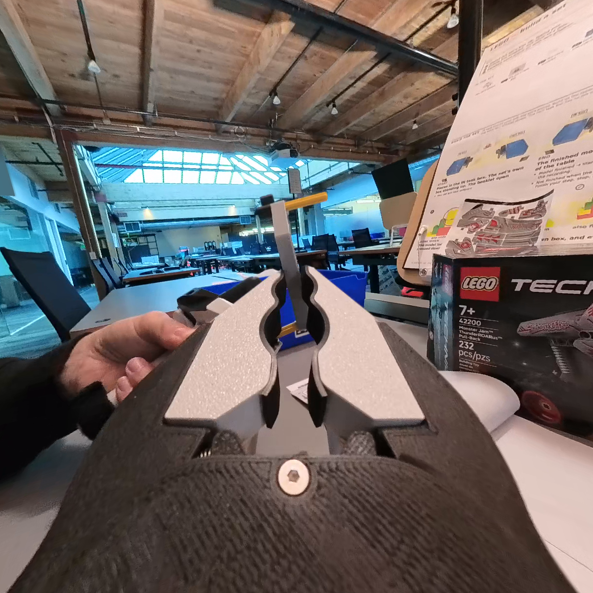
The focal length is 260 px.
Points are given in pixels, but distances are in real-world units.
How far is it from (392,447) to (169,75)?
16.762 feet

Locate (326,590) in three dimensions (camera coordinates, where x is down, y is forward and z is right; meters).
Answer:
(0.042, 0.038, 0.004)

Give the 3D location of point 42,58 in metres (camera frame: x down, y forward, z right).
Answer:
(-2.842, 3.076, -3.034)

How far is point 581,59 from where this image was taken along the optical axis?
13.08 inches

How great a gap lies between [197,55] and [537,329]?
473.0cm

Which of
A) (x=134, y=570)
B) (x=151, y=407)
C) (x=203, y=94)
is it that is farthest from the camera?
(x=203, y=94)

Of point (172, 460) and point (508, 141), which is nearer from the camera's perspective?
point (172, 460)

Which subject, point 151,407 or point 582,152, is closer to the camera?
point 151,407

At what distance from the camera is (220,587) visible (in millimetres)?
38

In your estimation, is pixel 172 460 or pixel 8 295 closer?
pixel 172 460

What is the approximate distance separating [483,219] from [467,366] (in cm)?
22.1

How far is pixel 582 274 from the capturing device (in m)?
0.18

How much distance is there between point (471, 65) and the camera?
0.67 m

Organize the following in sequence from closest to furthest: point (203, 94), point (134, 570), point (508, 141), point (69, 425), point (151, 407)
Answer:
1. point (134, 570)
2. point (151, 407)
3. point (69, 425)
4. point (508, 141)
5. point (203, 94)

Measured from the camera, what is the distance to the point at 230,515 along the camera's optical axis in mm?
45

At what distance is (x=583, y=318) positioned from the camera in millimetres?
189

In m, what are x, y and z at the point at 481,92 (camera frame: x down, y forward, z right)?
(-0.341, 0.440, 0.309)

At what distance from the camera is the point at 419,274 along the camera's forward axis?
42.7 centimetres

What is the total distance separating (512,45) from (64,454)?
2.683 feet

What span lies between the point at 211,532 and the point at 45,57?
5.13 metres

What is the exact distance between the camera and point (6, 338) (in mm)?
3713

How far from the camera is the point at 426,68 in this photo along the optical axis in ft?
13.11

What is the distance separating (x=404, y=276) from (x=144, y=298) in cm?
99.6
